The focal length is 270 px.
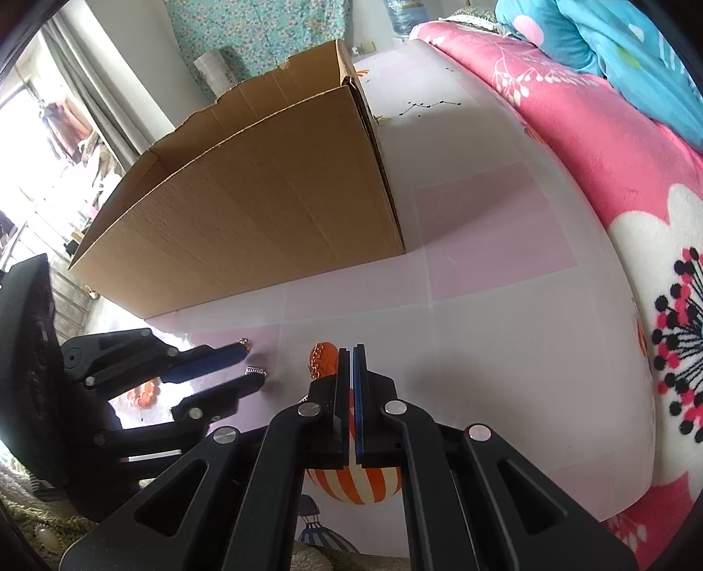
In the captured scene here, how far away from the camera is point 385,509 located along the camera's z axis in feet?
0.33

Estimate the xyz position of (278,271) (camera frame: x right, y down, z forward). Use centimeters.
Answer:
(-4.7, -1.3, 17.6)

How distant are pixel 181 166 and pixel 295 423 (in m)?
0.38

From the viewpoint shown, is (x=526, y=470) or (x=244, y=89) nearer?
(x=526, y=470)

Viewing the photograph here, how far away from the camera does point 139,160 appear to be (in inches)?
9.73

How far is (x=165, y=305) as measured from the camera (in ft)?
0.70

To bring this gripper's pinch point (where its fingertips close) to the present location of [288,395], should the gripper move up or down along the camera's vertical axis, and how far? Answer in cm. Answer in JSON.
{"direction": "down", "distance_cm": 2.6}

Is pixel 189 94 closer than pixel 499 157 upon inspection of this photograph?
No

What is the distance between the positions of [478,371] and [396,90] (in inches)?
14.57

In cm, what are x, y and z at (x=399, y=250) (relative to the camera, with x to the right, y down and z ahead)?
(3.1, -2.5, 16.3)

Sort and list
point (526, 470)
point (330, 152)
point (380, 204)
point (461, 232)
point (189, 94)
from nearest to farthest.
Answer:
point (526, 470)
point (330, 152)
point (380, 204)
point (461, 232)
point (189, 94)

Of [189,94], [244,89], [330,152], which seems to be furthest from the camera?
[189,94]

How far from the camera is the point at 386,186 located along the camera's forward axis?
0.12 meters

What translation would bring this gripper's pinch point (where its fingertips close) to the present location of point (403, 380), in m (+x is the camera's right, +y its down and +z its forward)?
(0.027, 0.010, 0.002)

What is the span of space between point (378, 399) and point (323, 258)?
102 millimetres

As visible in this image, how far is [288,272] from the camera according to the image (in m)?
0.18

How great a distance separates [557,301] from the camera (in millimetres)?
115

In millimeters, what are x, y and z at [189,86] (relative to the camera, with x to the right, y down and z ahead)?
(-1115, -1430, 1228)

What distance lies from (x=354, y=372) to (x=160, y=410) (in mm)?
194

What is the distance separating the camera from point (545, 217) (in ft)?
0.45

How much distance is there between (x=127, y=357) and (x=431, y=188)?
0.24 metres

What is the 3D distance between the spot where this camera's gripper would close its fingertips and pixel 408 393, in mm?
33

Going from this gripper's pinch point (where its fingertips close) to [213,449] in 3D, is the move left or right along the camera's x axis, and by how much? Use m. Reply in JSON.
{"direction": "left", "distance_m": 0.039}

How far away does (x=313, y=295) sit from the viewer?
0.18m

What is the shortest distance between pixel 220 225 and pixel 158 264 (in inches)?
2.81

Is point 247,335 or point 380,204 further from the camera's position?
point 247,335

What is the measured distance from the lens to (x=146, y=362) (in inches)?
4.79
